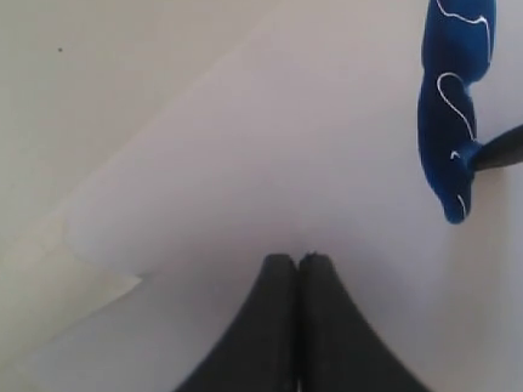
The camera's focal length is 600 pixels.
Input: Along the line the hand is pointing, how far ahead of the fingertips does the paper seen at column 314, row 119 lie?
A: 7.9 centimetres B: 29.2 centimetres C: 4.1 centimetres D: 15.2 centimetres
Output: C
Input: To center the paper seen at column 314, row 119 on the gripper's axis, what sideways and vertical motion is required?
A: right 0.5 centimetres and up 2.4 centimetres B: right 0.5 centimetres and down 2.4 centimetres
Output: A
